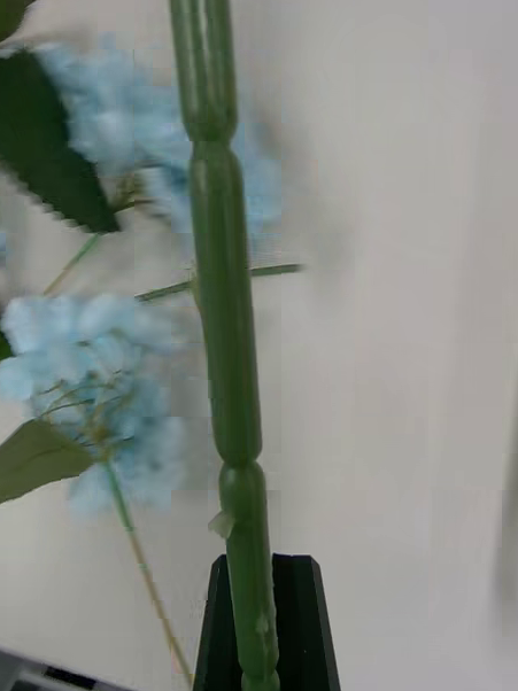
Question: Would you say the spot at pixel [278, 194] sits under 19 inches away from the camera? True or false?
Answer: true

Question: Answer this for the image: the spot at pixel [306, 21] closer to the camera than the spot at pixel [48, 234]? True or false?
Answer: true

Question: How far from the camera would you say the spot at pixel [279, 265] is?
Answer: 12.3 inches

Question: What's the straight distance from the spot at pixel [82, 25] over to the spot at pixel [427, 51]?
Answer: 9.4 inches

Question: What's the distance to the spot at pixel [427, 51] from the camera position?
Answer: 10.6 inches

Question: How far would I have to move to get from the spot at pixel [279, 265] to the spot at pixel [306, 21] in a straight line?
Answer: 6.1 inches

